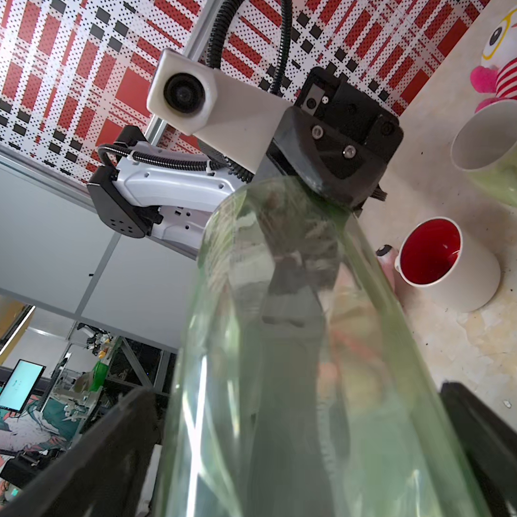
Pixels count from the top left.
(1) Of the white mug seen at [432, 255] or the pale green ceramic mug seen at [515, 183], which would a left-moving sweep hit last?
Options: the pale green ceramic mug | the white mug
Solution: the white mug
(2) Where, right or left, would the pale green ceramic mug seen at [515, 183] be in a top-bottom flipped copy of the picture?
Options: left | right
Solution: right
